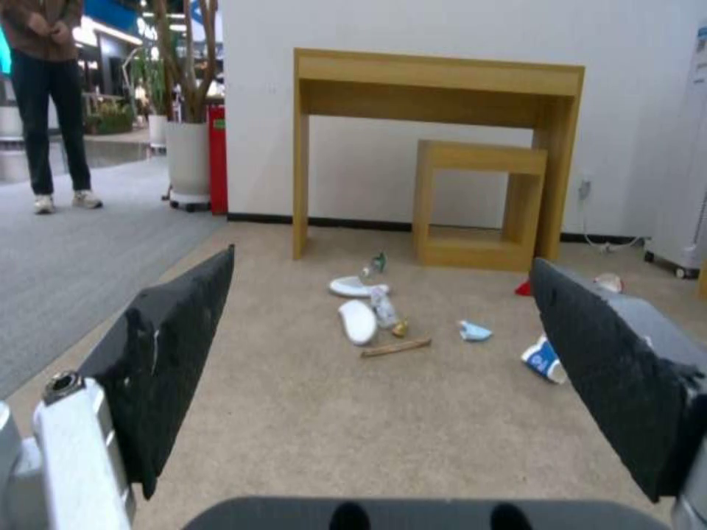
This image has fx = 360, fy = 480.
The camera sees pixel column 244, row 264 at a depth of 1.71 metres.
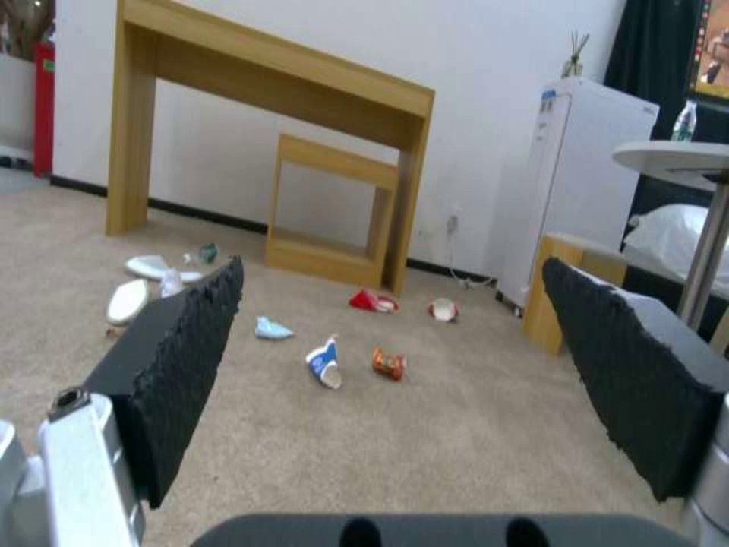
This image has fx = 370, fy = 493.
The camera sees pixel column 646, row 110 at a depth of 1.93 metres.
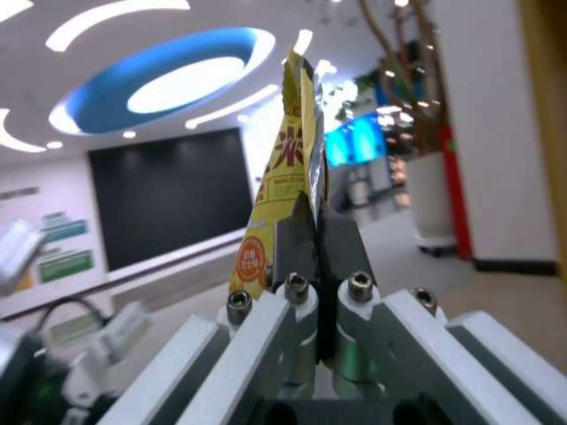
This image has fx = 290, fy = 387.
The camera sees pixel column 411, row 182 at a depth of 1.74 metres.
